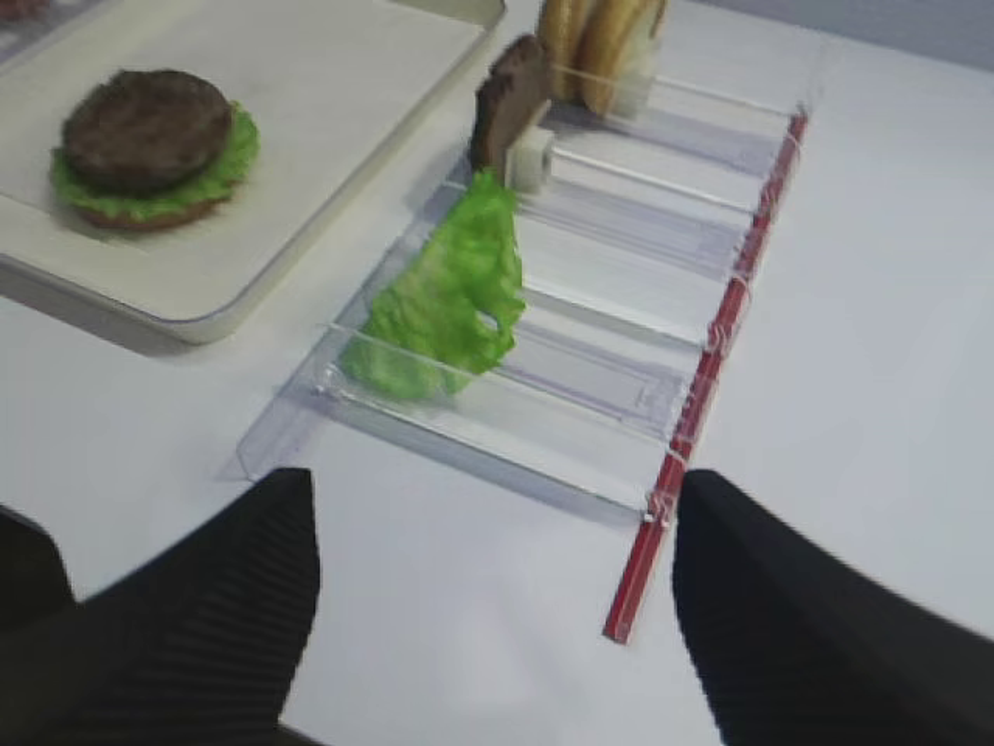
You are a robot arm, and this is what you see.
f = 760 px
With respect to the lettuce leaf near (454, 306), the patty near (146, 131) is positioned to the left in the frame.
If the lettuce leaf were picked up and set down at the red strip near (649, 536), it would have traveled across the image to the right.
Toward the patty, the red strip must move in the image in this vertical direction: up.
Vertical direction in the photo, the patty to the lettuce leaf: down.
